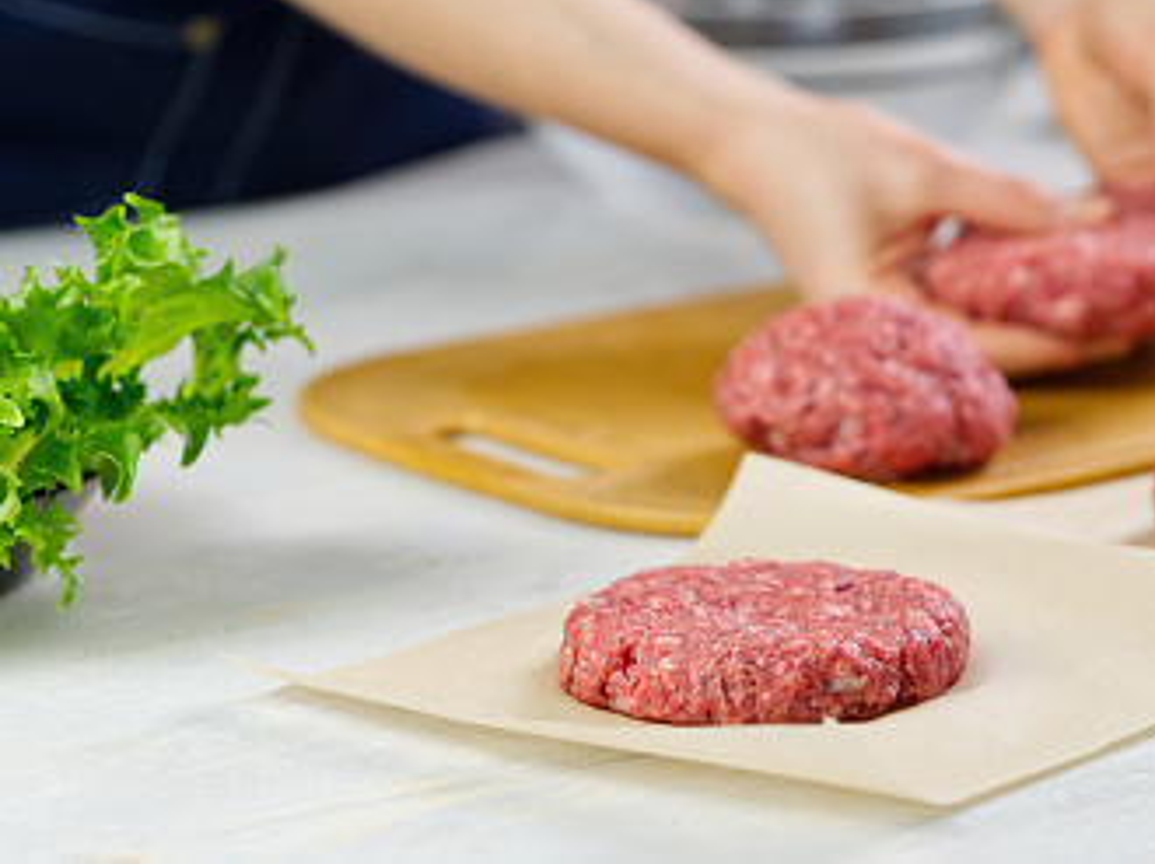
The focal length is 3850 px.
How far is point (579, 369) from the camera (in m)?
1.289
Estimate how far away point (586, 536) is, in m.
1.114
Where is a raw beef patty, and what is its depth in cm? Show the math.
Pixel: (764, 645)
Opposite edges: (561, 648), (967, 638)
Size in the image = sqrt((967 - 561)^2 + (648 - 638)^2) = 406 px
Physical size ≈ 10.1 cm
Depth = focal length * physical size / size in the image = 3850 * 10.1 / 406 = 95.8 cm
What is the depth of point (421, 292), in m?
1.409
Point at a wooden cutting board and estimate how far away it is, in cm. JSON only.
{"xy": [1069, 428], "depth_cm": 120.7}
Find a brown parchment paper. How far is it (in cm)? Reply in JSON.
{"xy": [967, 739], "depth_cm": 94.6}
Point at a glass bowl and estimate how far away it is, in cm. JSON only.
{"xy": [806, 15], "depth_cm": 148.9}
